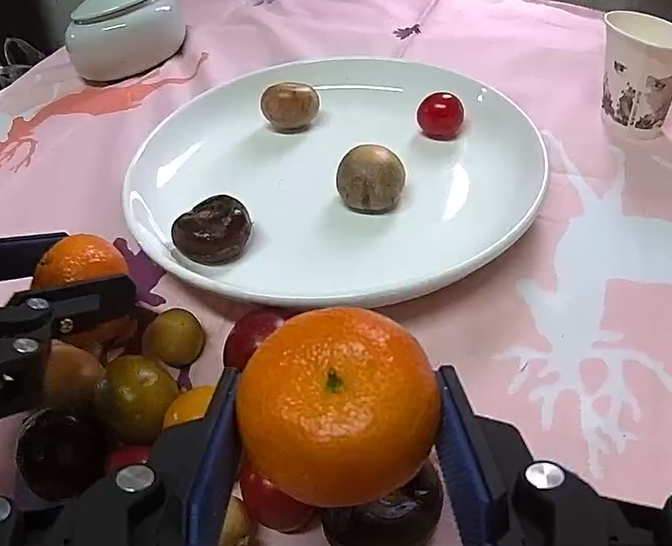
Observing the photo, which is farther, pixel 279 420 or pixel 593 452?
pixel 593 452

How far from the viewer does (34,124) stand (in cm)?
42.8

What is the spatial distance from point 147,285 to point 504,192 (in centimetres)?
21.0

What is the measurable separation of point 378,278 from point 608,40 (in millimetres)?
247

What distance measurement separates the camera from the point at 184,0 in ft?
2.03

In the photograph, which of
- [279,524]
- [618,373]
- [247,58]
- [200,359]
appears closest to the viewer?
[279,524]

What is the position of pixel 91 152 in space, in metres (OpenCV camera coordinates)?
(-0.202, -0.097, 0.375)

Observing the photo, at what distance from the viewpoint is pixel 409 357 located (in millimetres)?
102

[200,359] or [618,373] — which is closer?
[618,373]

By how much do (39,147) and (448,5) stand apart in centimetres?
45.4

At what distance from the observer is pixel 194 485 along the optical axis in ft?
0.25

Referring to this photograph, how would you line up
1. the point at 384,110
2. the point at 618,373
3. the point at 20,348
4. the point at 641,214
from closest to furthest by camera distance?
the point at 20,348 → the point at 618,373 → the point at 641,214 → the point at 384,110

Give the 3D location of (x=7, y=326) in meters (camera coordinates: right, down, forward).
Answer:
(-0.097, 0.017, 0.127)

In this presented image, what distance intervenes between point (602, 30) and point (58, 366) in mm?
569

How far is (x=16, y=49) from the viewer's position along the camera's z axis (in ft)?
3.49

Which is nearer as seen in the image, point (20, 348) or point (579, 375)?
point (20, 348)

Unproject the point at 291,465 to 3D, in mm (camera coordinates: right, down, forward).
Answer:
(-9, 38, 94)

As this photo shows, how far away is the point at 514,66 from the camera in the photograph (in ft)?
1.32

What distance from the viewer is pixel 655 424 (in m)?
0.18

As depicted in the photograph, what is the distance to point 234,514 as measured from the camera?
16.6 cm

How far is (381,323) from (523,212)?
16.1 centimetres

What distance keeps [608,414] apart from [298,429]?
16.3 centimetres

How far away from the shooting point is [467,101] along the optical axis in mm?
338
